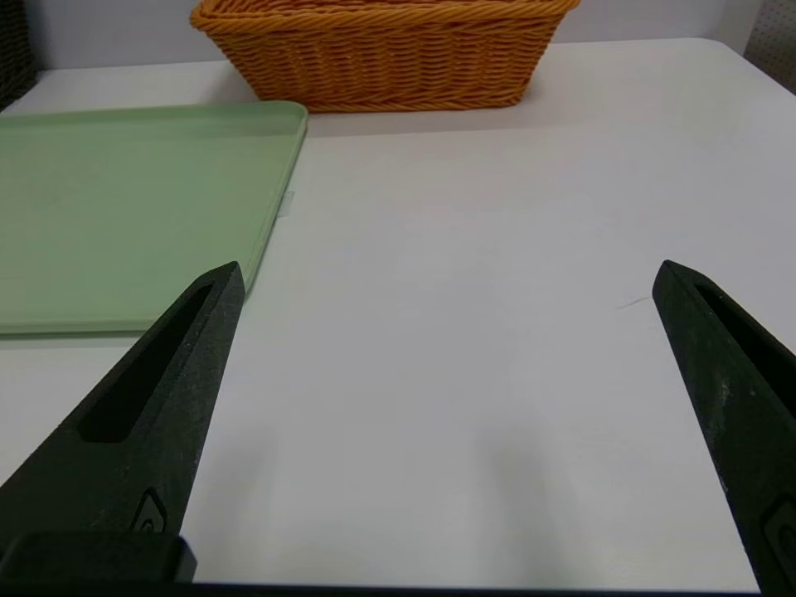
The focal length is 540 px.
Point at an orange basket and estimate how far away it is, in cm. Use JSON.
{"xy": [335, 55], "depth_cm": 40.9}
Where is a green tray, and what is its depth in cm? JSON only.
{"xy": [51, 218], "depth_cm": 35.0}
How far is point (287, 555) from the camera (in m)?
0.18
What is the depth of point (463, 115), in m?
0.44
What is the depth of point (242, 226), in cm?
33.0
